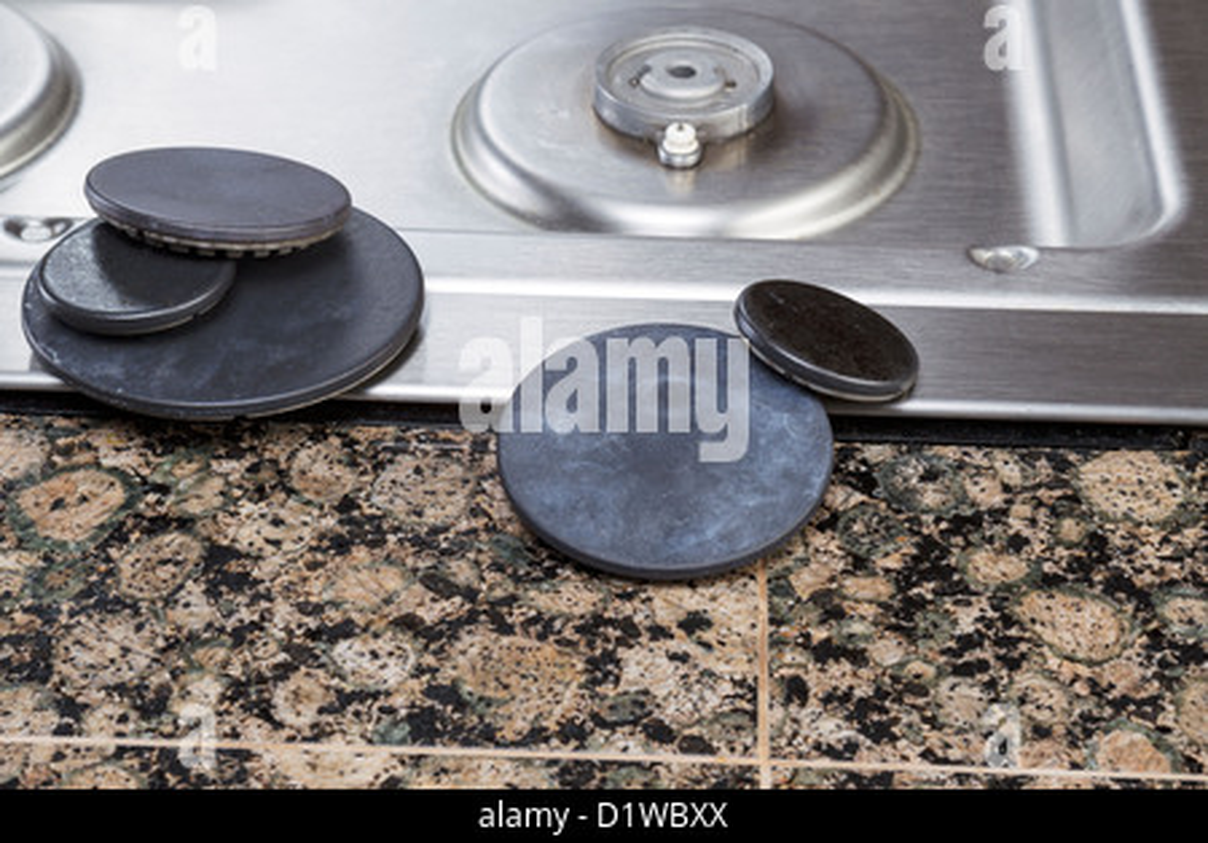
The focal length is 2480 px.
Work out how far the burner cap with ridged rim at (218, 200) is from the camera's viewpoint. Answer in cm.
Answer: approx. 71.2 centimetres
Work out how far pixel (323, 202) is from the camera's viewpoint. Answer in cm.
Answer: approx. 71.4 centimetres
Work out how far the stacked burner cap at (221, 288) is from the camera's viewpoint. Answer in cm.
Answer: approx. 70.5 centimetres
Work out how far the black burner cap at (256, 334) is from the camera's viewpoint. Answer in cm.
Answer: approx. 70.1 centimetres
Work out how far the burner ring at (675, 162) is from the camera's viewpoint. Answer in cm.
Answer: approx. 86.2 centimetres
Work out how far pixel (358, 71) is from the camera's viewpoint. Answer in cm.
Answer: approx. 95.4 centimetres
